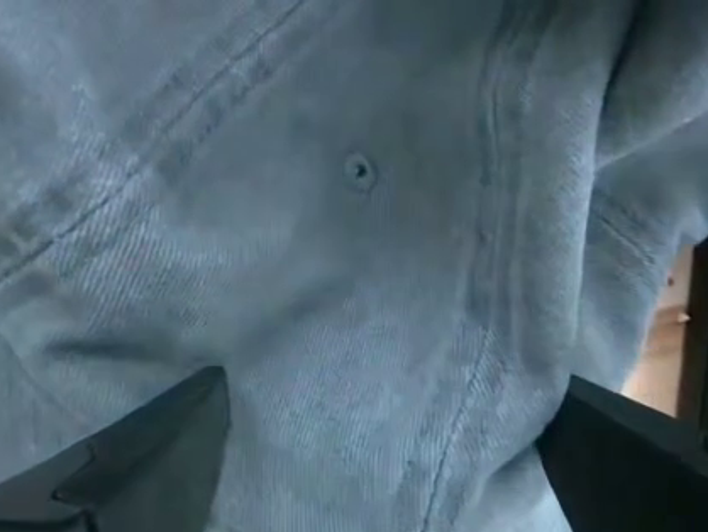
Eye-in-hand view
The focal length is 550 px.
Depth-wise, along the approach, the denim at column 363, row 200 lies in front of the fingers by 1 centimeter.
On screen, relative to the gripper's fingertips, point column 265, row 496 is lower.
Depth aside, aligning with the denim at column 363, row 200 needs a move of 1 centimeter left and 4 centimeters up.
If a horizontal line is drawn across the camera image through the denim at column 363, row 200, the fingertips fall below it.
